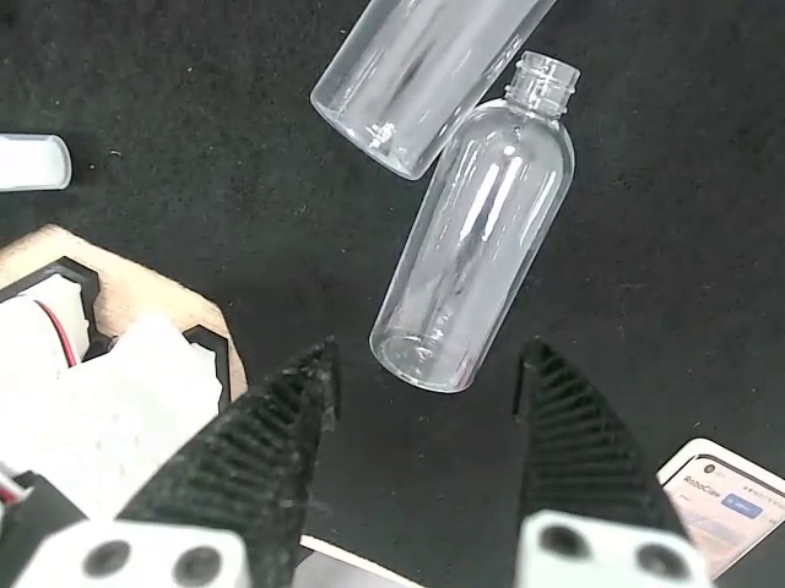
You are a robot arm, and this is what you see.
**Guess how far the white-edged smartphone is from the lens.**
That's 27 cm.

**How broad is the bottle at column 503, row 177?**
Somewhere near 4 cm.

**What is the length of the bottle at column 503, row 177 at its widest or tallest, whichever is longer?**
Somewhere around 11 cm.

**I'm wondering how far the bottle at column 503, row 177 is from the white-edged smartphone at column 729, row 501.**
It comes to 21 cm.

